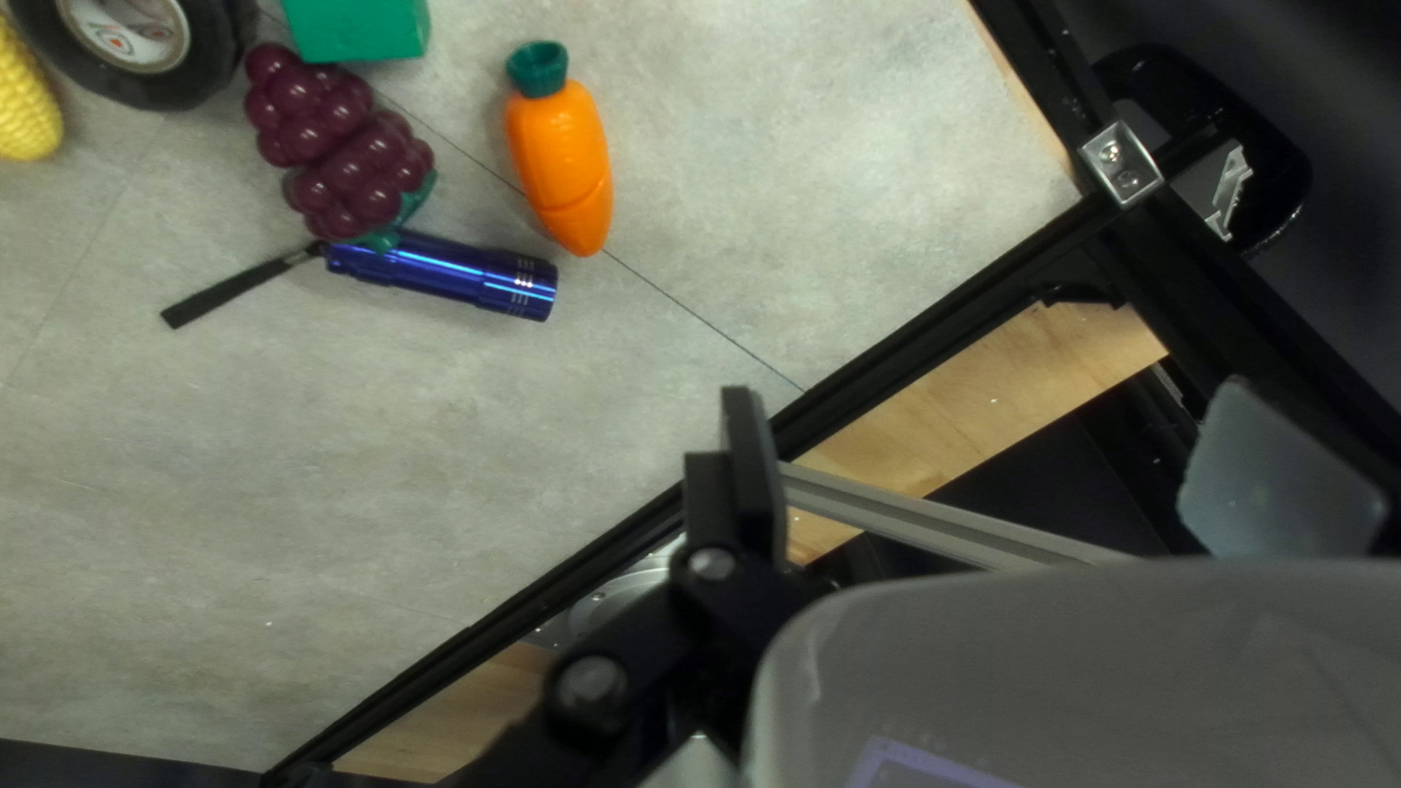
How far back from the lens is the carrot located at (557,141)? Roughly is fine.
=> About 27 cm.
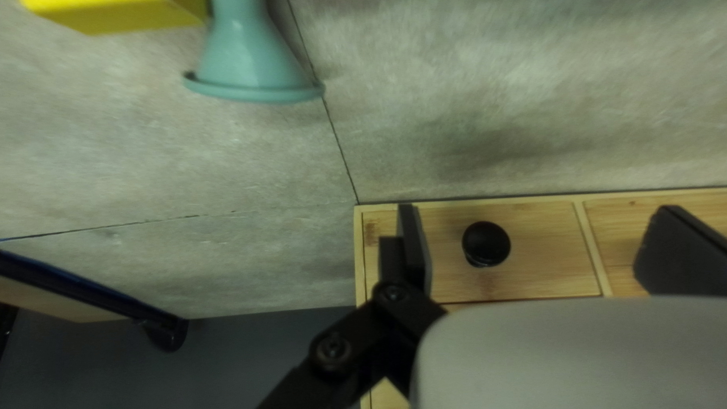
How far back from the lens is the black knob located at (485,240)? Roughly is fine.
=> About 26 cm.
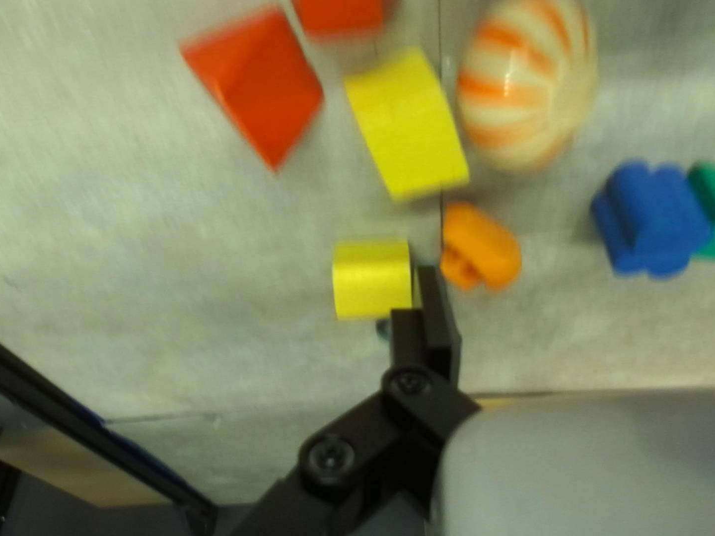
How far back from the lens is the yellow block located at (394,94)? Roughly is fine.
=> About 19 cm.
